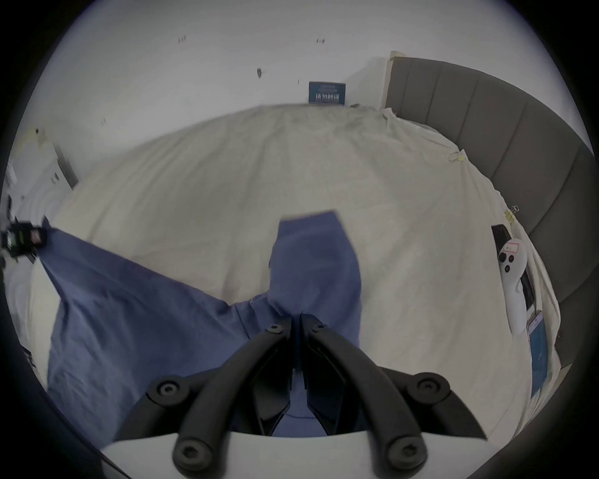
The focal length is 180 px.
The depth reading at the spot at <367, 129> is 39 centimeters.
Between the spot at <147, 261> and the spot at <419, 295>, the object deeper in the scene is the spot at <147, 261>.
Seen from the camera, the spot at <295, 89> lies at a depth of 63 centimeters.
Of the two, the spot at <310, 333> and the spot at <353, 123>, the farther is the spot at <353, 123>.
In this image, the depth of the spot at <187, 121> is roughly 64 centimeters.
